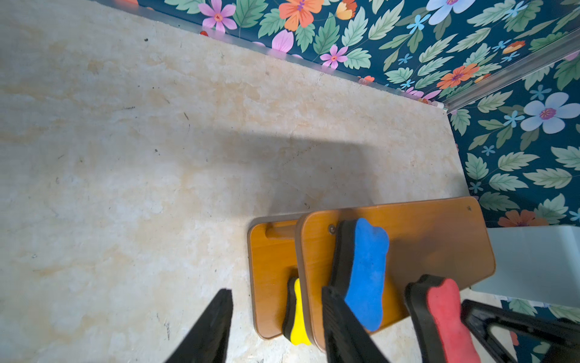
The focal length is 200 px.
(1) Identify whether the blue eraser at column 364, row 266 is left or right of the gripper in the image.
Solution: right
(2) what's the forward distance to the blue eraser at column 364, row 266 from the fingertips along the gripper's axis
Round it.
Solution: about 5 centimetres
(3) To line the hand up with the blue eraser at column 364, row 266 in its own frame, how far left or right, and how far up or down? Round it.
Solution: 6 centimetres right, then 3 centimetres down
